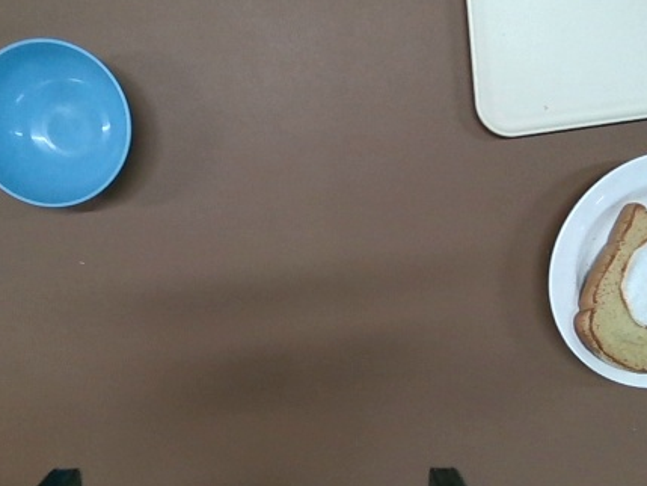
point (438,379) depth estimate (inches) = 23
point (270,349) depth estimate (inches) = 22
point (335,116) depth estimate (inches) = 21
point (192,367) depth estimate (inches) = 22
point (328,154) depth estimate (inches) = 21
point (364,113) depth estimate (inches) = 21
